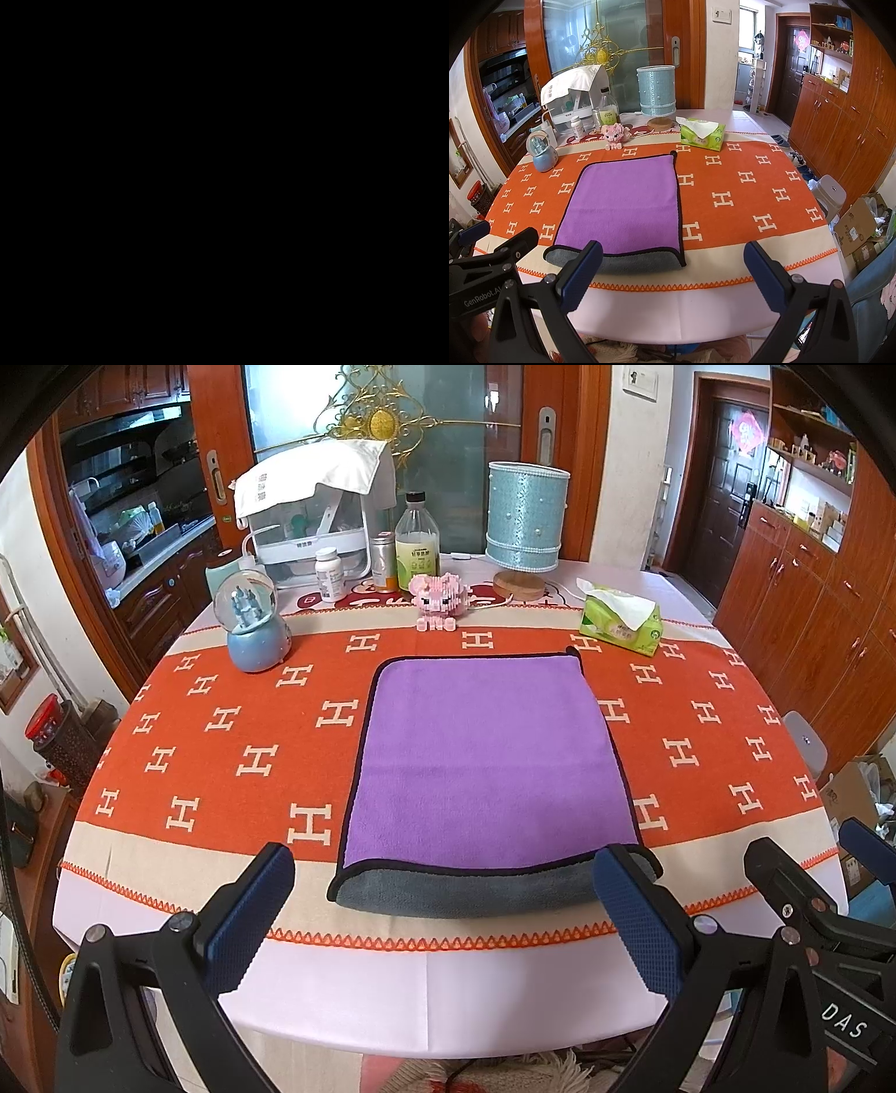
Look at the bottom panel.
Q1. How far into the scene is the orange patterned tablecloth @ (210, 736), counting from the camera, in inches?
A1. 15.9

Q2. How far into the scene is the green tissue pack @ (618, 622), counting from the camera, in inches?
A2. 19.2

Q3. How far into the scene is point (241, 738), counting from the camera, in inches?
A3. 15.8

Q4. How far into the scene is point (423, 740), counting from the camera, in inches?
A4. 15.5

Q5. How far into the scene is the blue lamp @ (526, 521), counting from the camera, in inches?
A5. 19.5

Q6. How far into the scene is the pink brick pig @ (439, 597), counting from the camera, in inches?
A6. 20.1

